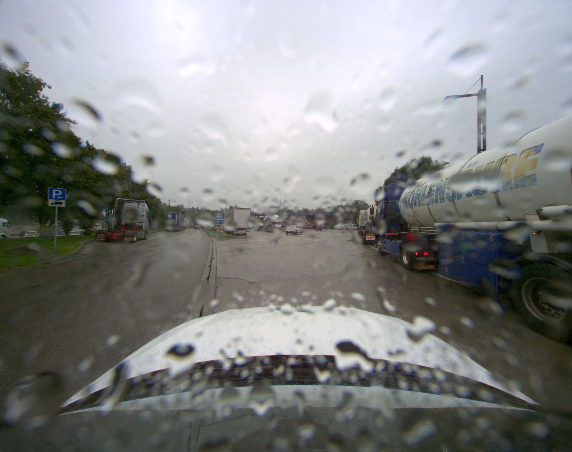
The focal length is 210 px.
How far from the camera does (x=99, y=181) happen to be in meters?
21.7

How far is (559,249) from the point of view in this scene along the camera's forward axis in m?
3.24

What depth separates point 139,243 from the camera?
1825 cm

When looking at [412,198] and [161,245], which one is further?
[161,245]

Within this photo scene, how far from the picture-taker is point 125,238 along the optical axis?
17808 mm

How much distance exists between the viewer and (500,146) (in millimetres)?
4261

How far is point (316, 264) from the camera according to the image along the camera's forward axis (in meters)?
8.14

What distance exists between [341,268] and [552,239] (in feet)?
16.5

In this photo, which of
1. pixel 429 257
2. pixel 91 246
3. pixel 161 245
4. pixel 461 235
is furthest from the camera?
pixel 161 245

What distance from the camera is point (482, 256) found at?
4.20m

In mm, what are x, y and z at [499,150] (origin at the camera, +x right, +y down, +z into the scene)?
(4073, -1429, 4161)

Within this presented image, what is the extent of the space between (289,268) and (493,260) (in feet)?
17.1

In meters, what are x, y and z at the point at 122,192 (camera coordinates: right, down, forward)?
(-18.40, -3.51, 23.52)

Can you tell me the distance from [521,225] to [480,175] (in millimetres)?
1322

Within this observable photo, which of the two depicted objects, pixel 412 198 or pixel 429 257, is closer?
pixel 429 257

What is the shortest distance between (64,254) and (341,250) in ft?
46.4

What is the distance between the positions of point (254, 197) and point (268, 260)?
23.8 metres

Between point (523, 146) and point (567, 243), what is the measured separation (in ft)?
5.37

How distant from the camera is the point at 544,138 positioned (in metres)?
3.26

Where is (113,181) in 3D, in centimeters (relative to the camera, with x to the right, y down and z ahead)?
(-1844, -449, 2234)

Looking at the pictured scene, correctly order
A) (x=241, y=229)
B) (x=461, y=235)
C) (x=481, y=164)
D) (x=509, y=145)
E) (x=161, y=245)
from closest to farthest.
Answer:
(x=509, y=145) < (x=481, y=164) < (x=461, y=235) < (x=241, y=229) < (x=161, y=245)

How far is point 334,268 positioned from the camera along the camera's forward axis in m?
7.46
